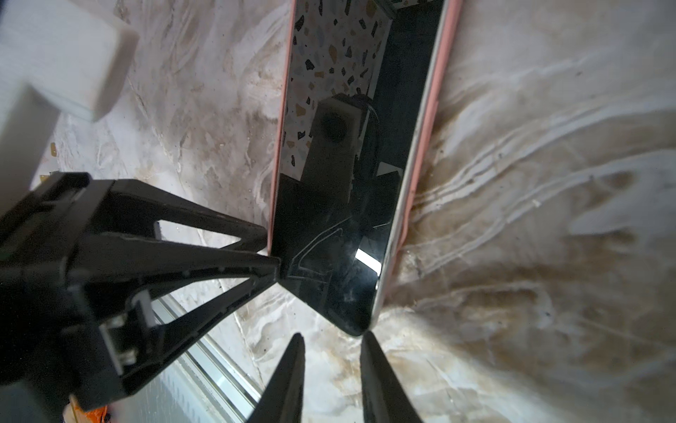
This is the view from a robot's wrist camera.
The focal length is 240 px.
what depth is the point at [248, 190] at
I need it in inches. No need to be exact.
6 in
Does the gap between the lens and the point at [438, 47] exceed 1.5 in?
yes
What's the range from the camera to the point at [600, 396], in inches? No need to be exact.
3 in
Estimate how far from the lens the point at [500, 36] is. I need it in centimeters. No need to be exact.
8 cm
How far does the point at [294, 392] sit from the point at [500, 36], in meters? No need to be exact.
0.13 m
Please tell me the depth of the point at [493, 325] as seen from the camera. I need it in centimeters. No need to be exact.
9 cm
